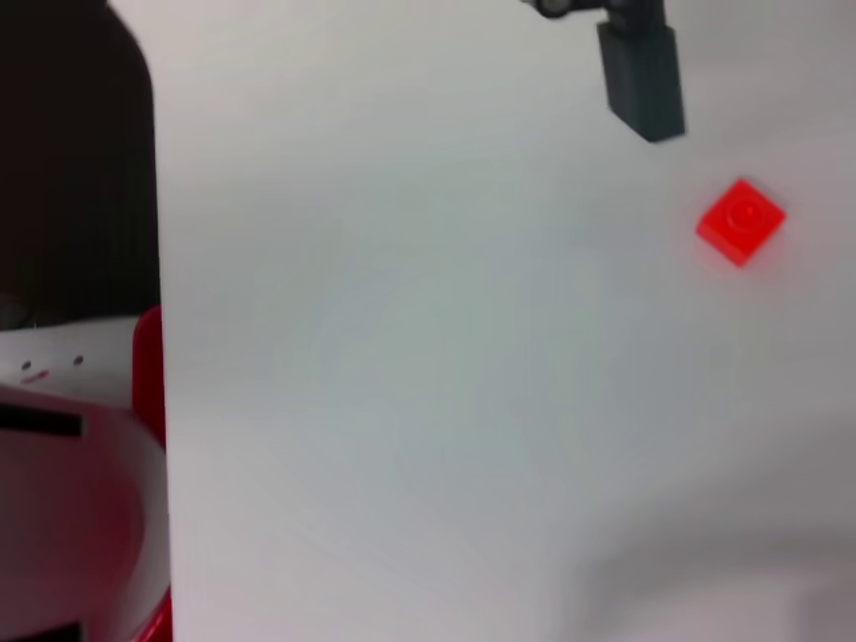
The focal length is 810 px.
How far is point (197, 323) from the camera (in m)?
0.249
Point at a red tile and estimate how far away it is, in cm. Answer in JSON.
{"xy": [738, 221], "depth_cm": 21.3}
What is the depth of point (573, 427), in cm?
22.0
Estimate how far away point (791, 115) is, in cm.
22.4
